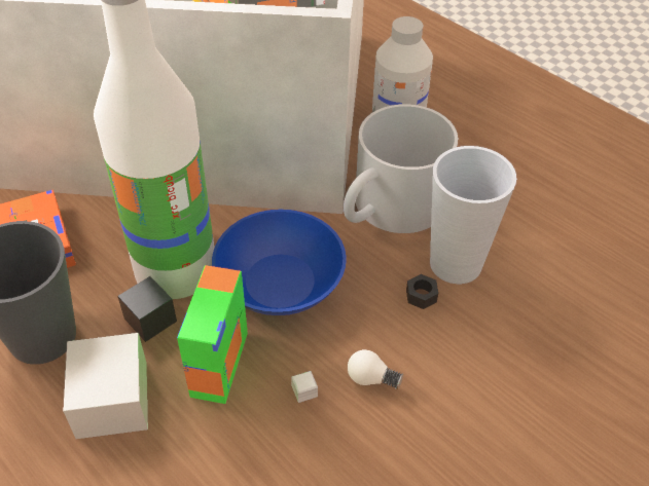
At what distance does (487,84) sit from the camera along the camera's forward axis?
36.60 inches

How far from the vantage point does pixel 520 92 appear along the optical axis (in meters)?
0.92

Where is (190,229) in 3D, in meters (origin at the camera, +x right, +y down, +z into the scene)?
(-0.111, -0.011, 0.668)

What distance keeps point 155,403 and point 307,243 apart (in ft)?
0.66

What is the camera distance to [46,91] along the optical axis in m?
0.71

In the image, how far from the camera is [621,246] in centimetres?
77.0

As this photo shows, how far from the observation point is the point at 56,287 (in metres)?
0.62

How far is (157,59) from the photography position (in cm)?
57.0

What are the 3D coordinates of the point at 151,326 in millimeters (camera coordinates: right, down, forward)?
(-146, 71, 683)

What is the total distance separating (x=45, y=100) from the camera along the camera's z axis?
2.357 ft

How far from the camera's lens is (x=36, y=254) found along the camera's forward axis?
0.66 meters

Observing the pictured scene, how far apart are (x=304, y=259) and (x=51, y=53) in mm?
284

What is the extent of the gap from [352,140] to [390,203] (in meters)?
0.14

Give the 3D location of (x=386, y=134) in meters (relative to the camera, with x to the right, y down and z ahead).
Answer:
(0.060, -0.106, 0.794)

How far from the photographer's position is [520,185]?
822 millimetres

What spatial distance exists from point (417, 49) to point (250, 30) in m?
0.22

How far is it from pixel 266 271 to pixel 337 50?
210 millimetres
